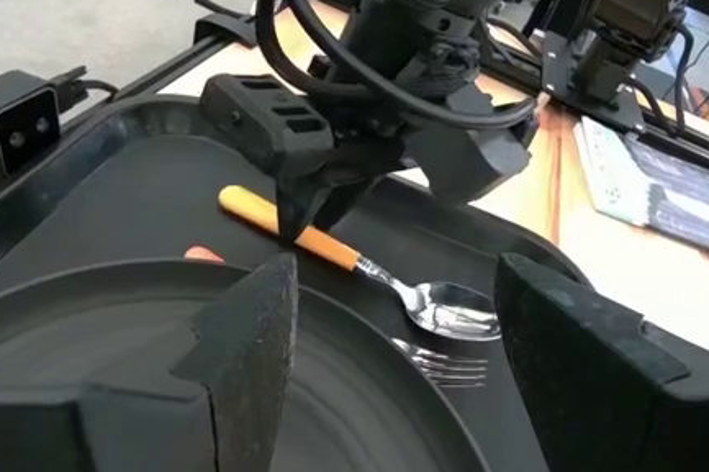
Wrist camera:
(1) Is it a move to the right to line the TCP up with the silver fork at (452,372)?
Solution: Yes.
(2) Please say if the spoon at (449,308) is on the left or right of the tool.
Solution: right
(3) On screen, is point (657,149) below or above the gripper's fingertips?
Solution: In the 2D image, point (657,149) is above the gripper's fingertips.
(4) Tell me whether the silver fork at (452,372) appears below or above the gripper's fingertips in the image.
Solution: In the image, the silver fork at (452,372) is below the gripper's fingertips.
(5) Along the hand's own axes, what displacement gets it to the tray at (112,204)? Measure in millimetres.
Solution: Measured from the fingertips in the tool frame, the tray at (112,204) lies 152 millimetres to the left, 67 millimetres down and 192 millimetres forward.
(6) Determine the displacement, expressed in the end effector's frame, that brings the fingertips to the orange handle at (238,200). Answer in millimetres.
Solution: Go 82 millimetres to the left, 73 millimetres down and 213 millimetres forward.
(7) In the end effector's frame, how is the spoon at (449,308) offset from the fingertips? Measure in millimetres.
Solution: In the end effector's frame, the offset from the fingertips to the spoon at (449,308) is 48 millimetres to the right, 131 millimetres down and 180 millimetres forward.
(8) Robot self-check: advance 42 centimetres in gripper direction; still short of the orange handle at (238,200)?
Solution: No.
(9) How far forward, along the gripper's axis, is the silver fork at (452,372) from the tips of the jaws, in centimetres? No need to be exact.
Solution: Approx. 14 centimetres.
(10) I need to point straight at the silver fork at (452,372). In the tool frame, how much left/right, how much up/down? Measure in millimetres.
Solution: The in-plane displacement from the gripper axis to the silver fork at (452,372) amounts to 44 millimetres to the right and 147 millimetres down.
